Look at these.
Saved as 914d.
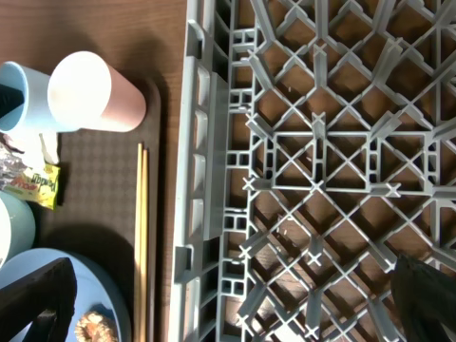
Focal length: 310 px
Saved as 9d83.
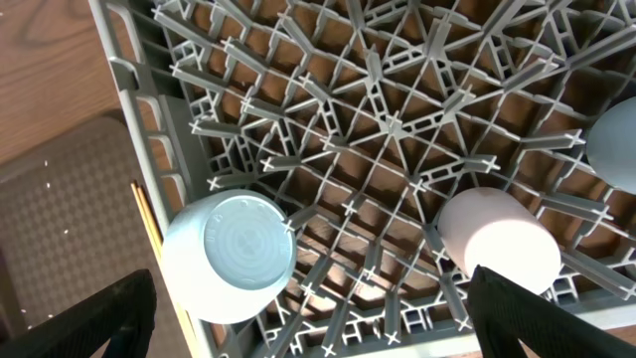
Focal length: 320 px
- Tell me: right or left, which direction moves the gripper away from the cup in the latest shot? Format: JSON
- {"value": "left"}
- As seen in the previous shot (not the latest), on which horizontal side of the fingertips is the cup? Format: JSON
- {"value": "left"}
